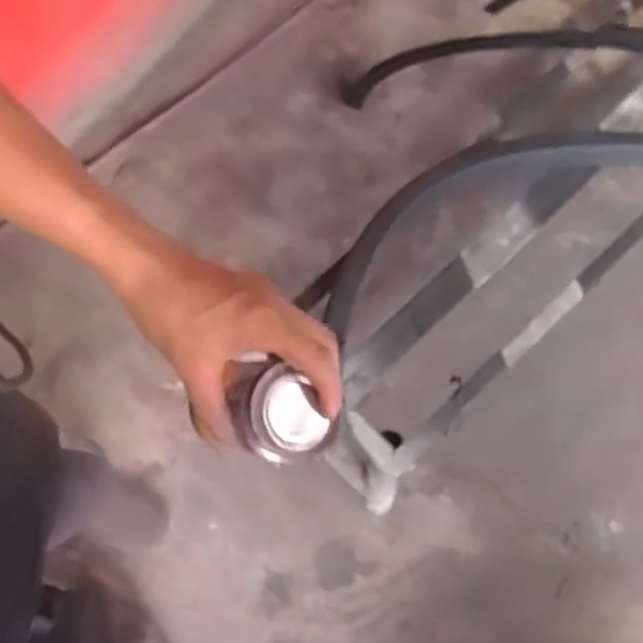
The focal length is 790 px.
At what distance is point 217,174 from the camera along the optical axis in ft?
4.729

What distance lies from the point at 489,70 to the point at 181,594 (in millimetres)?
1043

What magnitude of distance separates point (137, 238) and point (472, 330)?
100.9 centimetres

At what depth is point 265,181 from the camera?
1.450 meters

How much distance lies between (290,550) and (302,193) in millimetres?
634

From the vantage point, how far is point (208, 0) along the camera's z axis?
1.465 meters

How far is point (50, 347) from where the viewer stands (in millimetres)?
1341

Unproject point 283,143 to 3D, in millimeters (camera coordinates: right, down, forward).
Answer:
(-72, -317, 1466)

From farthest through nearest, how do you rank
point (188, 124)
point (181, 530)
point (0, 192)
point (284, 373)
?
point (188, 124) > point (181, 530) > point (284, 373) > point (0, 192)

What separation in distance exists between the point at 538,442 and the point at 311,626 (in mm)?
497

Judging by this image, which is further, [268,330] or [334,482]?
[334,482]

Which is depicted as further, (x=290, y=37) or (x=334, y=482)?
(x=290, y=37)

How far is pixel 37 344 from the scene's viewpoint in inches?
52.79

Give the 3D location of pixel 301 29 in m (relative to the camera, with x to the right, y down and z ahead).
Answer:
(-0.039, -0.537, 1.528)

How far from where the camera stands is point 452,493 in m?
1.306

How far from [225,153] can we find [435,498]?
2.343ft

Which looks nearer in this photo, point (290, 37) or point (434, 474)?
point (434, 474)

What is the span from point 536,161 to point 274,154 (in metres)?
0.513

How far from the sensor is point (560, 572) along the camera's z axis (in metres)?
1.353

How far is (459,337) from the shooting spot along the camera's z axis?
1.423 metres

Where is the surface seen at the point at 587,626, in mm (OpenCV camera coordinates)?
(468, 541, 1362)

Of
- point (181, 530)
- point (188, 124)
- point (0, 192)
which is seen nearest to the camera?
point (0, 192)

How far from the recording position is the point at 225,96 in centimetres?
146.4
